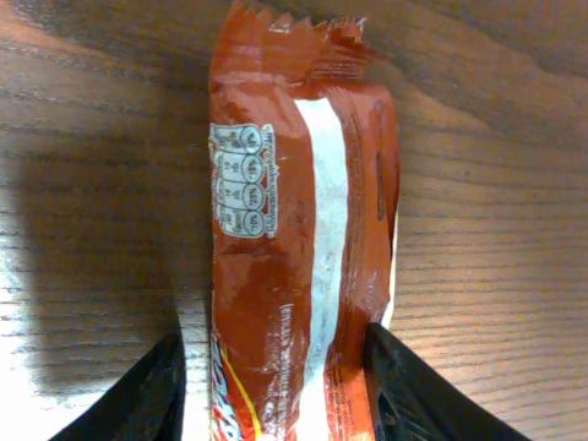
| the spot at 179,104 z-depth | 8cm |
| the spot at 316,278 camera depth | 8cm |
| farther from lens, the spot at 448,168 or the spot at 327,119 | the spot at 448,168 |
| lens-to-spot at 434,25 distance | 10cm |
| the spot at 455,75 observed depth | 11cm |
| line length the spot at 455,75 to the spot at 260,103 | 6cm |
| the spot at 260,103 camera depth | 7cm |
